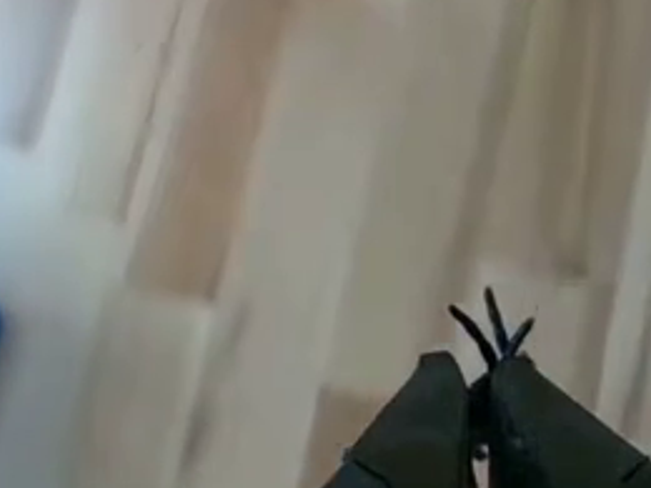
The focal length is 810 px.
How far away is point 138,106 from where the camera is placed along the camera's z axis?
316mm

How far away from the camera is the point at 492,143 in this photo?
0.268m

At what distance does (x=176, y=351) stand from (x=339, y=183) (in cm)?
8.2

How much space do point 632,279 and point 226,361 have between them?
0.452ft

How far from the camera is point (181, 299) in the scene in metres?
0.294

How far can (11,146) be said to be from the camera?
332 mm

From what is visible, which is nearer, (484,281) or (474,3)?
(484,281)

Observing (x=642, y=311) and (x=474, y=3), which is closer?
(x=642, y=311)

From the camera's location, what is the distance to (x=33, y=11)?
342 millimetres

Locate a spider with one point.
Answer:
(497, 346)

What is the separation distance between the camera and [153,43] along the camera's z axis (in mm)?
320

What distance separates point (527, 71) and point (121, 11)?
0.532 feet

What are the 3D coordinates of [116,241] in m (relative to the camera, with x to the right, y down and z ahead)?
(-0.076, -0.001, 0.307)

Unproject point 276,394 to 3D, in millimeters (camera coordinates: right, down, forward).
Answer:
(-16, 51, 275)

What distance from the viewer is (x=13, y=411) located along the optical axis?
0.307 m

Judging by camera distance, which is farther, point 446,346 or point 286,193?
point 286,193

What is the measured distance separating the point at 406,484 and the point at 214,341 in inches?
8.77

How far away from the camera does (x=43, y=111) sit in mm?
330
